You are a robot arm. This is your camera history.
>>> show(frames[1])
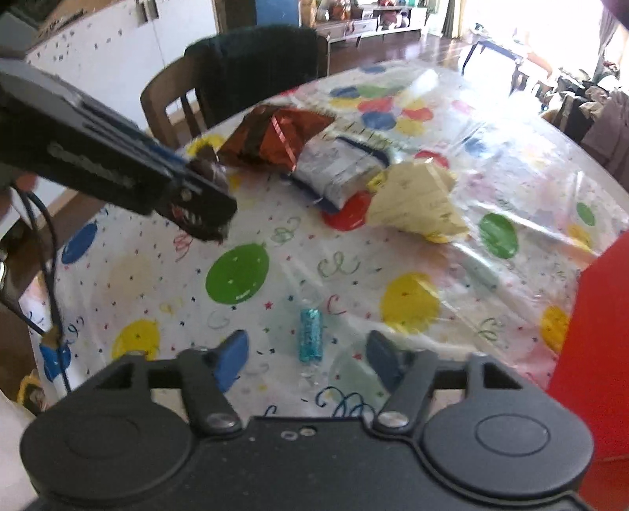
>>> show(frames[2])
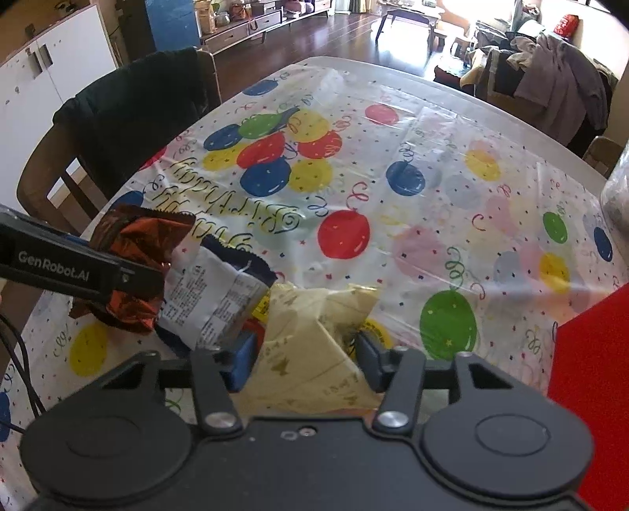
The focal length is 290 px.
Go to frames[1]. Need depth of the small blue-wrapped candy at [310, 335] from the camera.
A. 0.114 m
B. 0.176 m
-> B. 0.176 m
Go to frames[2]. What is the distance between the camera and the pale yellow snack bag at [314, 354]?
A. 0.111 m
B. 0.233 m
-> A. 0.111 m
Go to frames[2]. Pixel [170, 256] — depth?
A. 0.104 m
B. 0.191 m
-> B. 0.191 m
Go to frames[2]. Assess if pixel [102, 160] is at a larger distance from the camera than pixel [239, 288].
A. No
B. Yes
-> B. Yes
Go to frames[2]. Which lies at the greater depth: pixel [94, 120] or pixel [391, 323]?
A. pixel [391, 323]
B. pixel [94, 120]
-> B. pixel [94, 120]
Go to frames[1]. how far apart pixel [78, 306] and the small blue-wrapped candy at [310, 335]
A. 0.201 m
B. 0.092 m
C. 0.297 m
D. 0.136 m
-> A. 0.201 m
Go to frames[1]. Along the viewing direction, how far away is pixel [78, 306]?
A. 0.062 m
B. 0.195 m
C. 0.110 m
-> B. 0.195 m
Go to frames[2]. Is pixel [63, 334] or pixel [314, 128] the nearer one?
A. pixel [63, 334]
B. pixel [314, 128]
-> A. pixel [63, 334]
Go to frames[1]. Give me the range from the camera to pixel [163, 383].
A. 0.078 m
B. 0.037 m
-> A. 0.078 m
